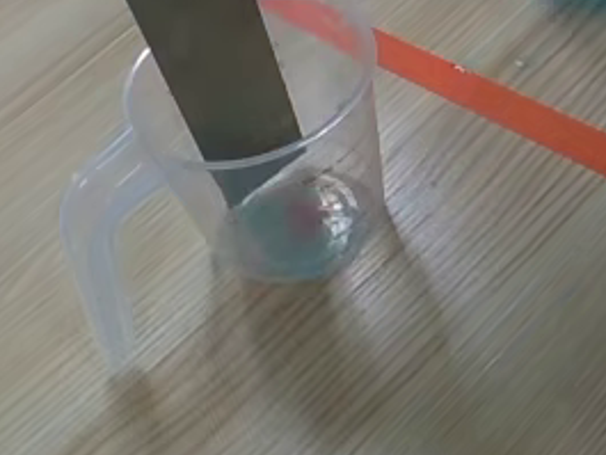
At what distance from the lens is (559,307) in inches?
13.42

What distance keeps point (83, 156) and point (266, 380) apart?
0.16 m

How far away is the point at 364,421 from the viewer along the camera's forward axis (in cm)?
32.8

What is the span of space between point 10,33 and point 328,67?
24.9 centimetres

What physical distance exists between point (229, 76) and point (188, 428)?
0.430 ft

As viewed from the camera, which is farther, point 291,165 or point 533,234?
point 533,234

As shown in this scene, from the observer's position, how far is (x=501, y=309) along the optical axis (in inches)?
13.56

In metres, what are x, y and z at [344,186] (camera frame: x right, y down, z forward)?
(0.014, -0.015, 0.327)

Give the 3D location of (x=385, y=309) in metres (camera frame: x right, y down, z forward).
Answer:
(0.031, 0.031, 0.353)

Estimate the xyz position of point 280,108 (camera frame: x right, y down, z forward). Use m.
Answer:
(-0.009, -0.043, 0.324)

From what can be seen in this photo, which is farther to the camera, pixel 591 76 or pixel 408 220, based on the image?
pixel 591 76

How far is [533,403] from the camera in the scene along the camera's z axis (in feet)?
1.05

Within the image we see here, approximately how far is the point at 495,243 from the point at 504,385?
6.0cm

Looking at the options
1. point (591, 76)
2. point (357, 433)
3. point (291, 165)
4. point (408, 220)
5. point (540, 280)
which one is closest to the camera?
point (291, 165)

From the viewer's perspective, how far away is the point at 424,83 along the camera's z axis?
421mm

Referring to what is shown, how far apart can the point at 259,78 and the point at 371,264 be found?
96 mm

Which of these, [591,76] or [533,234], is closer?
[533,234]

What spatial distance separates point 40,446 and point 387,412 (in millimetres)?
132

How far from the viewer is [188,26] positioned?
28.8cm

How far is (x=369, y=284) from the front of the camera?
0.36 meters

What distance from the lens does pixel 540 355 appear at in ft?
1.09

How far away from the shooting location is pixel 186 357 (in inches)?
14.05

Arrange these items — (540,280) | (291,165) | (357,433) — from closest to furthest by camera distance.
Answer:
(291,165)
(357,433)
(540,280)
